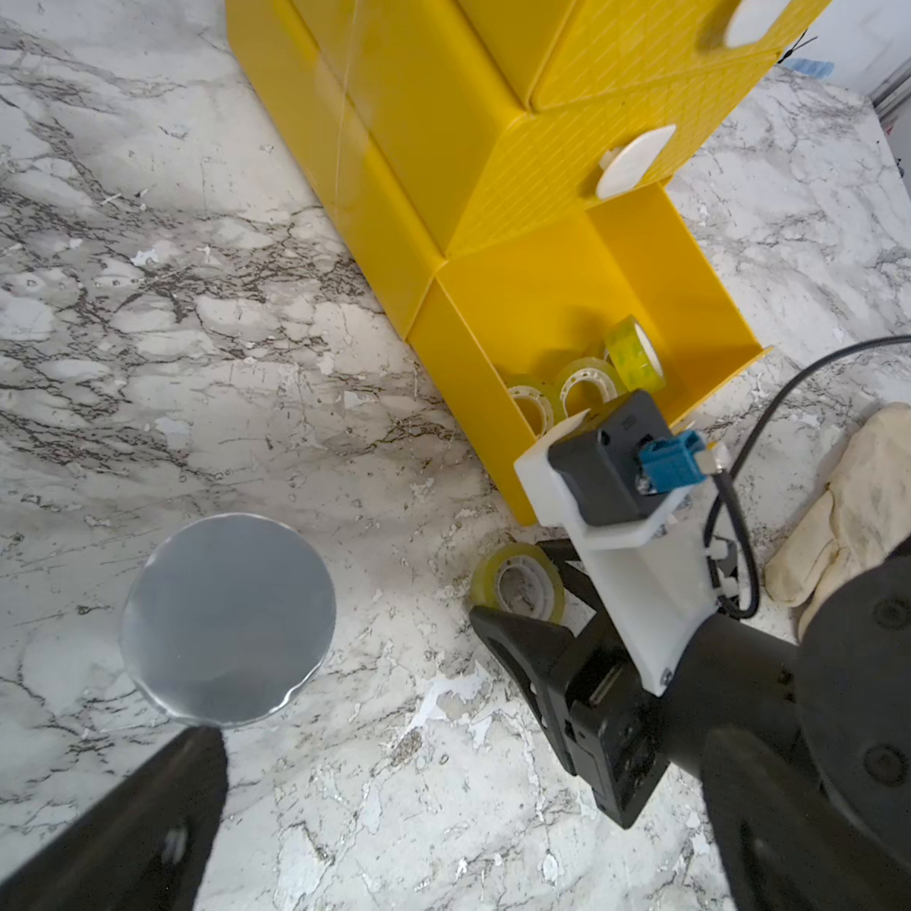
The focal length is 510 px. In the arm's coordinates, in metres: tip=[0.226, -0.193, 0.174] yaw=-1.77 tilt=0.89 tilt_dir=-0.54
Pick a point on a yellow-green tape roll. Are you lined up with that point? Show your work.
Yellow-green tape roll: pixel (514, 580)
Where the gripper would land, going straight down: (331, 700)
Gap right in the picture ≈ 0.090 m
Gap up in the picture ≈ 0.055 m
Picture right, in the arm's axes = (cos(yaw), sin(yaw)) = (cos(-1.77), sin(-1.77)) = (-0.198, -0.980)
Picture up, in the arm's axes = (-sin(yaw), cos(yaw)) = (0.980, -0.198)
Move = gap right × picture right + gap up × picture up = 0.090 × (-0.198, -0.980) + 0.055 × (0.980, -0.198) = (0.036, -0.099) m
Target = tip + move = (0.226, -0.193) + (0.036, -0.099) = (0.262, -0.292) m
Distance to move = √(0.036² + (-0.099)²) = 0.105 m
Lined up (within 0.02 m)? 0.105 ≥ 0.02, so no
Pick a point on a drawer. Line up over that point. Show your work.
Drawer: pixel (570, 48)
Where the gripper would land, going straight down: (331, 700)
Gap right in the picture ≈ 0.027 m
Gap up in the picture ≈ 0.171 m
Picture right, in the arm's axes = (cos(yaw), sin(yaw)) = (cos(-1.77), sin(-1.77)) = (-0.198, -0.980)
Picture up, in the arm's axes = (-sin(yaw), cos(yaw)) = (0.980, -0.198)
Move = gap right × picture right + gap up × picture up = 0.027 × (-0.198, -0.980) + 0.171 × (0.980, -0.198) = (0.162, -0.060) m
Target = tip + move = (0.226, -0.193) + (0.162, -0.060) = (0.388, -0.253) m
Distance to move = √(0.162² + (-0.060)²) = 0.173 m
Lined up before the move (within 0.02 m)? 0.173 ≥ 0.02, so no
